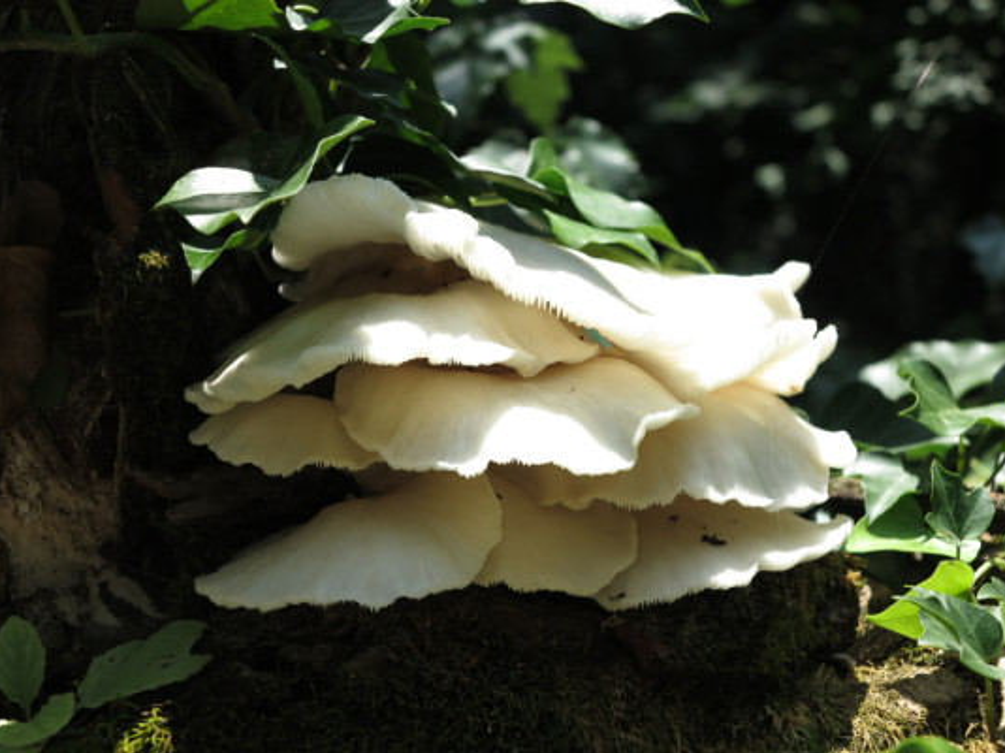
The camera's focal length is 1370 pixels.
The fan-shaped mushroom cap at (582,288): how long? Round it. Answer: About 15 cm
Compute the real length of the mushroom cluster. Round it. Answer: About 18 cm
Camera-to-ivy leaf at (247,187) range? Round it. Answer: About 37 cm
